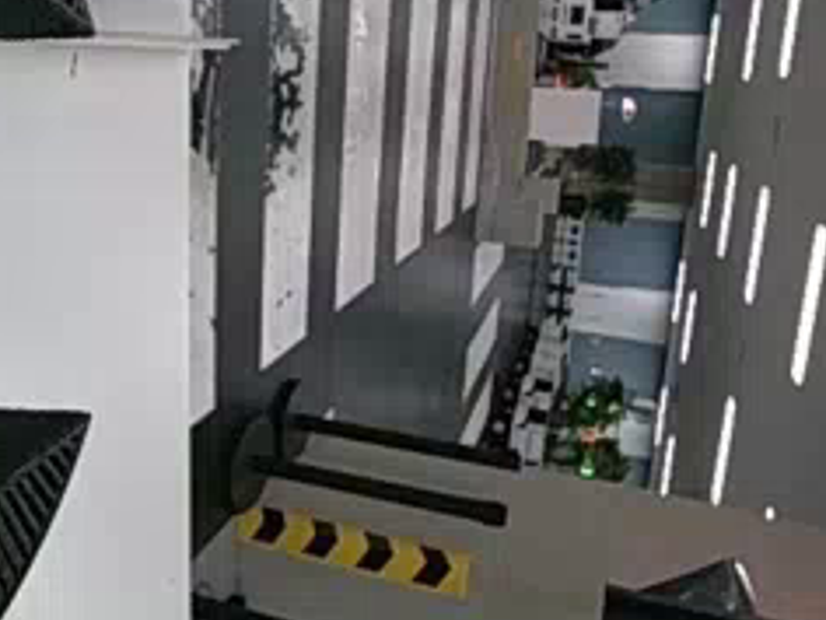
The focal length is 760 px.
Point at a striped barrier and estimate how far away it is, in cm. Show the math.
Pixel: (400, 562)
Opposite edges: (238, 521), (466, 578)
Size in the image = √((466 − 238)² + (578 − 521)²) = 235 px
Real size ≈ 78.4 cm
Distance = focal length × real size / size in the image = 760 × 78.4 / 235 = 253.5 cm
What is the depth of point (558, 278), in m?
13.607
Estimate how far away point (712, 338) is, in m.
9.804
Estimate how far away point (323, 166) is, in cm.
300.4
